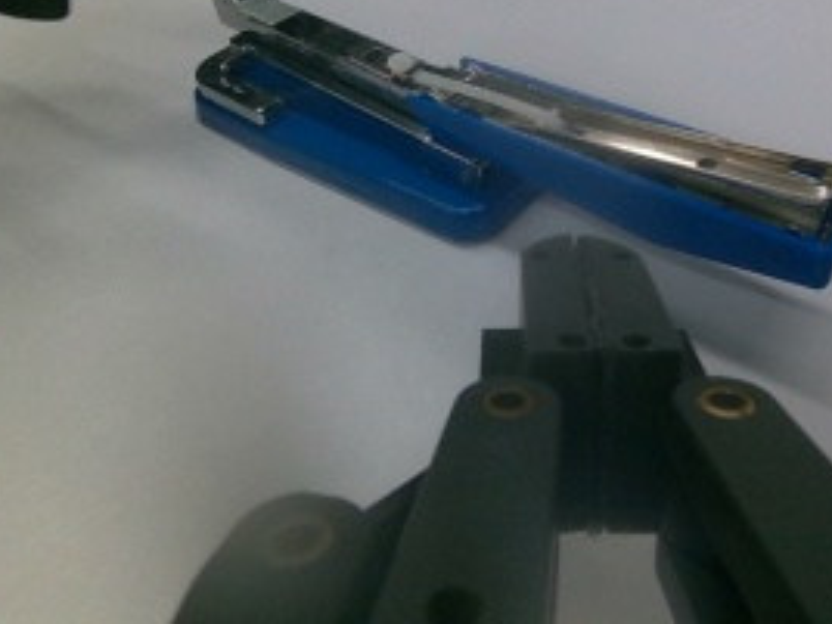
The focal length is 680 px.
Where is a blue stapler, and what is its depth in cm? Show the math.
Location: (445, 141)
Opposite edges: (496, 231), (544, 83)
Size in the image = sqrt((544 - 496)^2 + (231 - 83)^2) = 156 px
Actual size ≈ 4.1 cm
Distance = focal length * actual size / size in the image = 680 * 4.1 / 156 = 17.9 cm
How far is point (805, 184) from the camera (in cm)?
13.2
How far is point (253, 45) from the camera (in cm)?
22.3
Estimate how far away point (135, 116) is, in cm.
24.3
